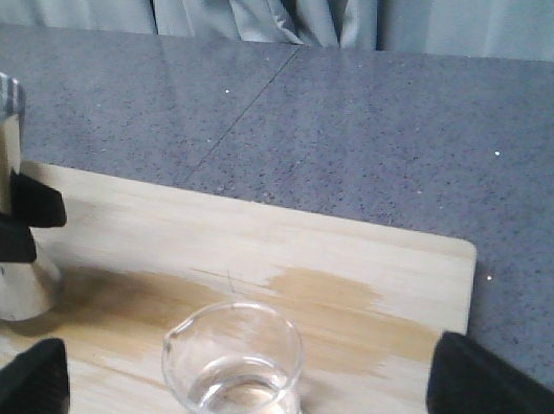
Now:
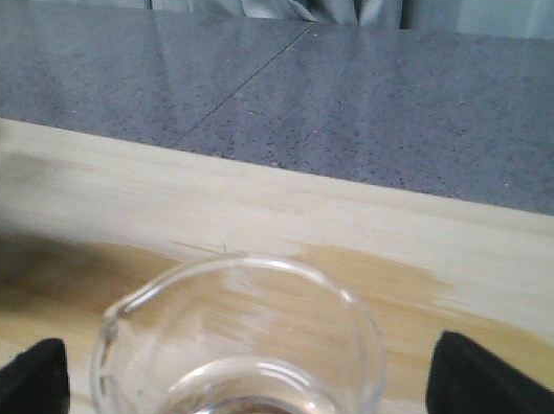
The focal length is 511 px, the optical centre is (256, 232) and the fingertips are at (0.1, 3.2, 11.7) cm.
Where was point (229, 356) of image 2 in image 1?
[229, 354]
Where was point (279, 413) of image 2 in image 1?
[260, 383]
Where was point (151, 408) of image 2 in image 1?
[190, 383]
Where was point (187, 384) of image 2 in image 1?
[208, 370]
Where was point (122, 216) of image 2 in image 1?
[154, 249]
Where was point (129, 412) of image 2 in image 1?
[179, 386]
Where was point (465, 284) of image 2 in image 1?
[390, 294]
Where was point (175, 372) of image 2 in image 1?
[201, 364]
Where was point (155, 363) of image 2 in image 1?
[190, 360]
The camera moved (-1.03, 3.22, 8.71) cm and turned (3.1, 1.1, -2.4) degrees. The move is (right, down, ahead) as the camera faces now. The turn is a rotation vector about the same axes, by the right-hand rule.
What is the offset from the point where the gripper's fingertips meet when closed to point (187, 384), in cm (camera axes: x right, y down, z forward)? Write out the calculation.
In image 1: (208, 370)
Lens distortion: small, but the point shifts too little to triangulate reliably
Depth by eye ≈ 14.6 cm
Right of the camera = (x - centre x) · depth / focal length = (187 - 256) · 14.6 / 511 = -2.0 cm
Down from the camera = (y - centre y) · depth / focal length = (384 - 232) · 14.6 / 511 = 4.3 cm
Offset = (right, down, depth) - fingertips = (-2.0, 4.3, 14.6) - (0.1, 3.2, 11.7) = (-2.1, 1.1, 2.9) cm
Between the fingers? no
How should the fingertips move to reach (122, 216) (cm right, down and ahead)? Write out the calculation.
In image 1: (154, 249)
Lens distortion: small
Corrected for the turn = (154, 249) rotated by (-3.1, -1.1, 2.4) degrees = (142, 272)
Shift in y = 272 - 216 = 56 px
Pixels from centre = 272 - 232 = 40 px
Depth = (focal length · move down - pixels from centre · move ahead) / shift = (511 · 3.22 - 40 · 8.71) / 56 = (1645.42 - 348.4) / 56 = 1297.02 / 56 = 23.2 cm
Right of the camera = (x - centre x) · depth / focal length = (122 - 256) · 23.2 / 511 = -6.1 cm
Down from the camera = (y - centre y) · depth / focal length = (216 - 232) · 23.2 / 511 = -0.7 cm
Offset = (right, down, depth) - fingertips = (-6.1, -0.7, 23.2) - (0.1, 3.2, 11.7) = (-6.2, -3.9, 11.5) cm
Between the fingers? no
